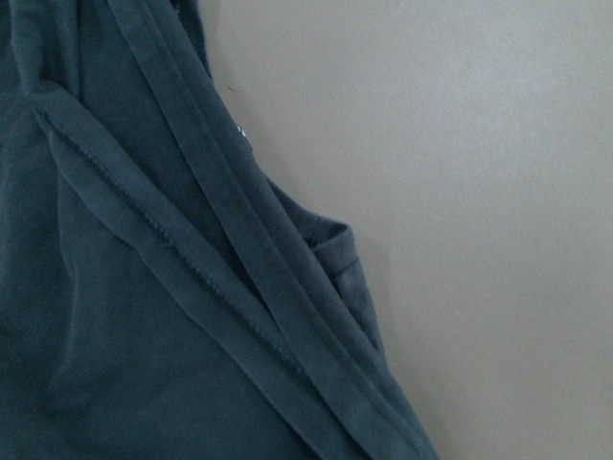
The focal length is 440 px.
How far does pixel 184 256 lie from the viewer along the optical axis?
22.0 cm

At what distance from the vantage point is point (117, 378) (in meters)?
0.216

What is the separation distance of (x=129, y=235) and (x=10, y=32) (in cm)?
14.5

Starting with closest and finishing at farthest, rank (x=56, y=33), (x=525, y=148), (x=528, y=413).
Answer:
(x=528, y=413) < (x=525, y=148) < (x=56, y=33)

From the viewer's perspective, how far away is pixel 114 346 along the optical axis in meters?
0.216

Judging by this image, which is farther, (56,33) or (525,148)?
(56,33)

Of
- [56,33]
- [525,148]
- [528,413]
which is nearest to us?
[528,413]

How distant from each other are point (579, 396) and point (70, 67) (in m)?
0.308

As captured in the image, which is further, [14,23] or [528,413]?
[14,23]

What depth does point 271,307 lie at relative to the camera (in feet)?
0.679

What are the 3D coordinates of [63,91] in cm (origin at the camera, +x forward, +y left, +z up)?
(24.3, 13.4, 7.5)

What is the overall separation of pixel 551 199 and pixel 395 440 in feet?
0.448

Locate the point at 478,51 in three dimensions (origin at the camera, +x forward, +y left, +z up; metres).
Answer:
(0.238, -0.092, 0.096)

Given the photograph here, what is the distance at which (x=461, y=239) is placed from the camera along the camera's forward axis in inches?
8.65

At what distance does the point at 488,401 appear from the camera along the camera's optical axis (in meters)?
0.203

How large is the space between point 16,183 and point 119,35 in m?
0.101

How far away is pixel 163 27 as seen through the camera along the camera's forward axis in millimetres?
247

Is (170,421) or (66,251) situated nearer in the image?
(170,421)

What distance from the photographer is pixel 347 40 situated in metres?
0.251

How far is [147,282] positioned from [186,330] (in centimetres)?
3.2

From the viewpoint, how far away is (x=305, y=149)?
24.1cm

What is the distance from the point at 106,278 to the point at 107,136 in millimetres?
75

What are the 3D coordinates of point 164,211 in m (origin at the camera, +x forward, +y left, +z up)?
(0.224, 0.073, 0.009)
